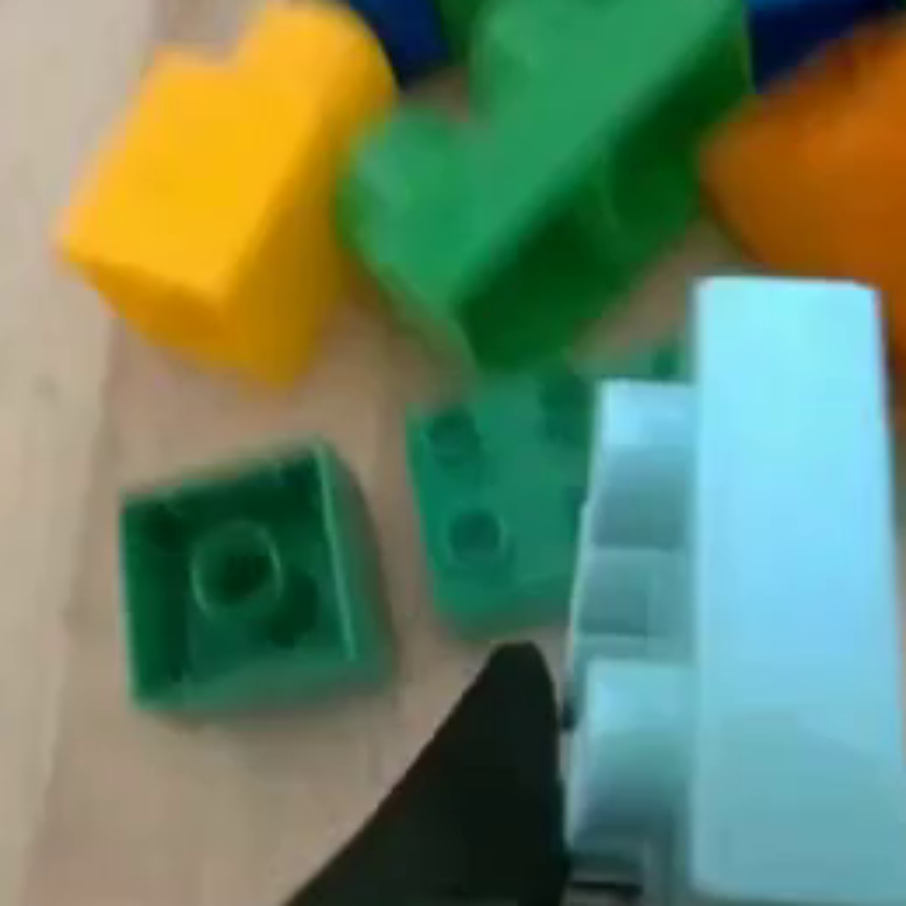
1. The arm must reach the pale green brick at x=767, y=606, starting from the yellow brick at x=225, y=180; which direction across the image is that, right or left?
Right
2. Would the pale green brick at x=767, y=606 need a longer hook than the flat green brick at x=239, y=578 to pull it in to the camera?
No
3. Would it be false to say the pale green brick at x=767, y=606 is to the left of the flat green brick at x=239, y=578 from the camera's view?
Yes
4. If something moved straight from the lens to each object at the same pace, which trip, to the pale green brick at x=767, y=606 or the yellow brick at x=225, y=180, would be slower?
The yellow brick
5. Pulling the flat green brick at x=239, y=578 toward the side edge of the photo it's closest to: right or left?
Left
